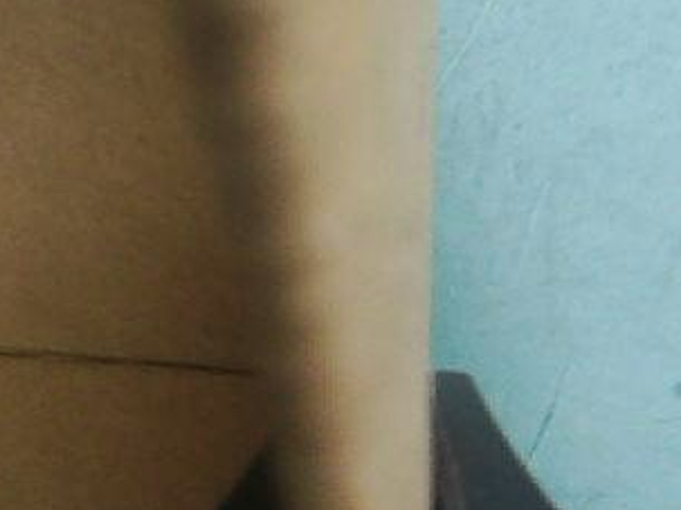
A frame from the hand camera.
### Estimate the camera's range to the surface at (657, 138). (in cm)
32.4 cm.

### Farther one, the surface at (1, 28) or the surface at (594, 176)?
The surface at (594, 176).

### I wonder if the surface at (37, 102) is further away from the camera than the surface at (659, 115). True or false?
False.

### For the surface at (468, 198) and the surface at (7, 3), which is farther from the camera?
The surface at (468, 198).

